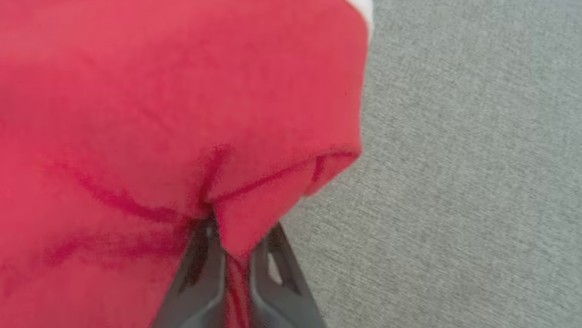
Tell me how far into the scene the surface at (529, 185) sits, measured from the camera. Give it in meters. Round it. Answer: 0.19
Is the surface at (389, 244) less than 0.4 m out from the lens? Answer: yep
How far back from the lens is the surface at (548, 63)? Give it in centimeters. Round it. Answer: 22
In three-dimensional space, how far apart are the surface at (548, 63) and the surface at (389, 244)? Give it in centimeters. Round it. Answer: 12
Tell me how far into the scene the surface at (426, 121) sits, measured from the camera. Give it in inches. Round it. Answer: 7
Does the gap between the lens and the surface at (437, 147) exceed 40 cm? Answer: nope
